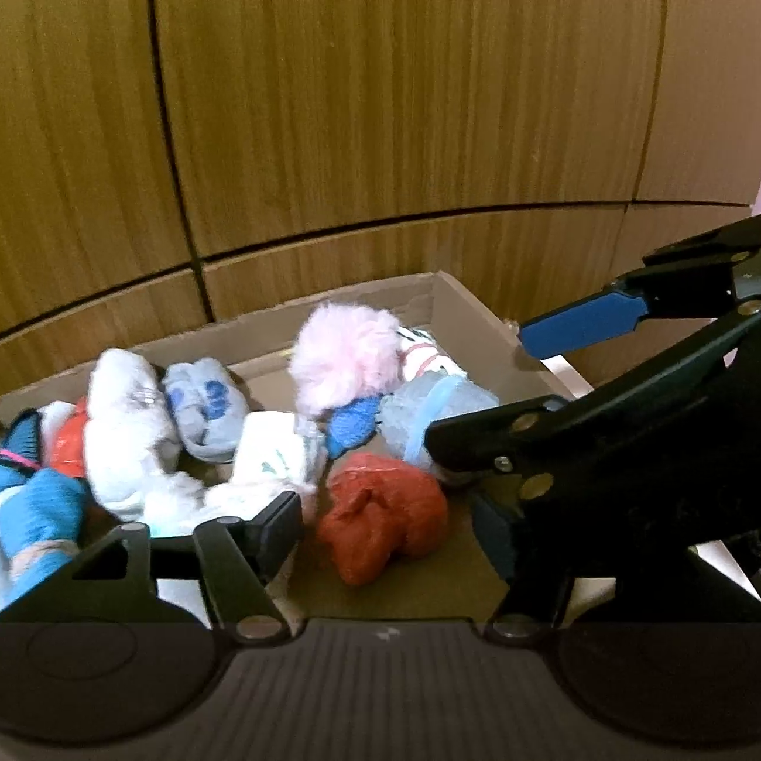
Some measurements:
the pink fuzzy toy at (346, 357) depth (from camera) (inches): 8
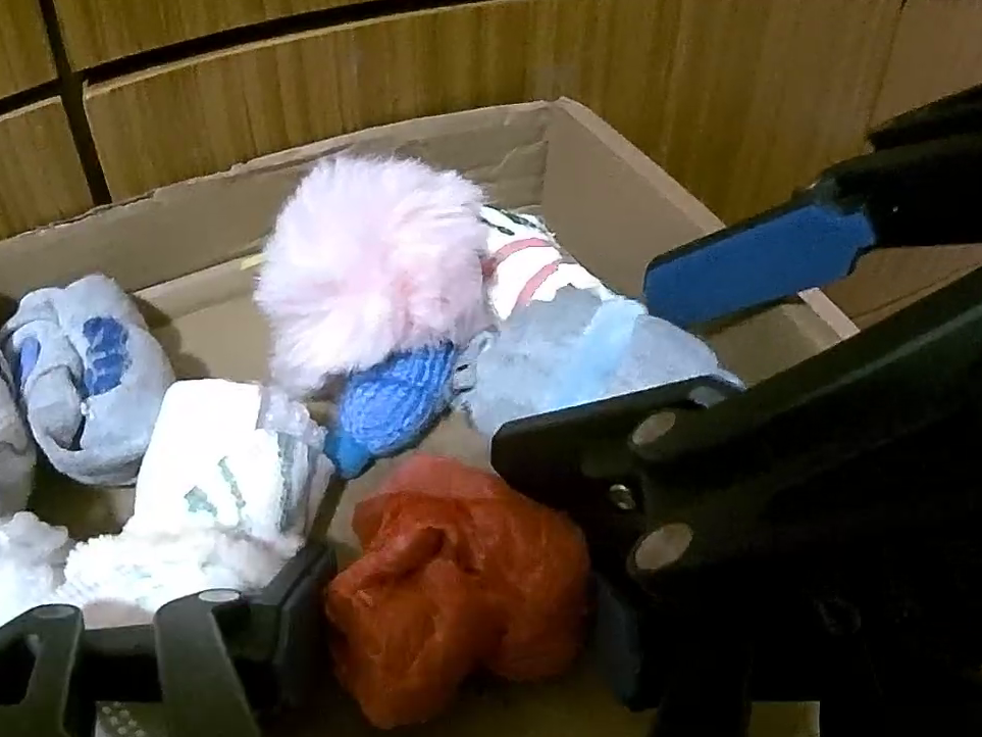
the pink fuzzy toy at (372, 262) depth (from camera) (inches): 6
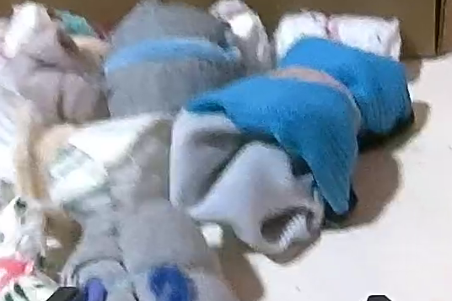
the grey sock roll at (228, 178) depth (from camera) (inches): 7
